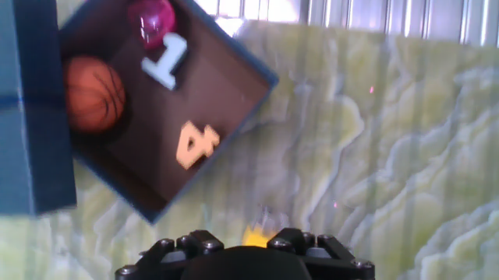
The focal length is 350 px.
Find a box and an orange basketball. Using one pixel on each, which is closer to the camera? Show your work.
Box: pixel (228, 82), depth ~ 32.6 cm
Orange basketball: pixel (92, 81), depth ~ 26.6 cm
Depths: 26.6 < 32.6
Answer: orange basketball
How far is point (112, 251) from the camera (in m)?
0.327
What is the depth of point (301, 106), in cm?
33.4
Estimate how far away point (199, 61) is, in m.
0.324
